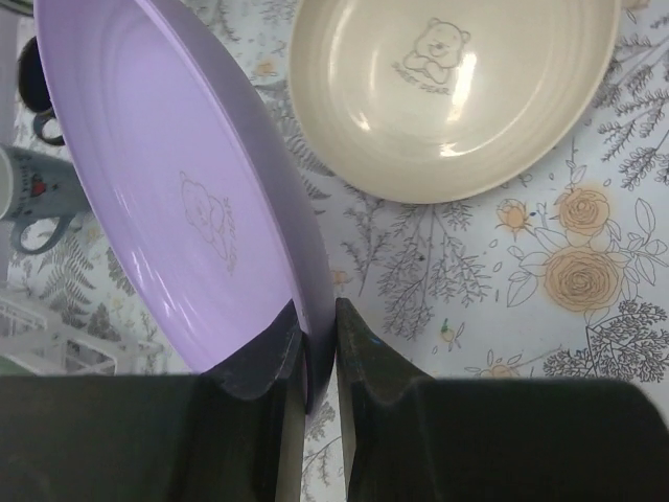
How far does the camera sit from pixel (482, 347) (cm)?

Roughly 27.3cm.

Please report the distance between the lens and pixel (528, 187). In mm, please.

The depth is 256mm.

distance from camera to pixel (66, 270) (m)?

Roughly 0.452m.

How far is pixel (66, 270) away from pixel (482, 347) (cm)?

approx 43.5cm

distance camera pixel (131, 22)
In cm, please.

Maybe 14.9cm.

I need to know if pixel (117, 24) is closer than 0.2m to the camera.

yes

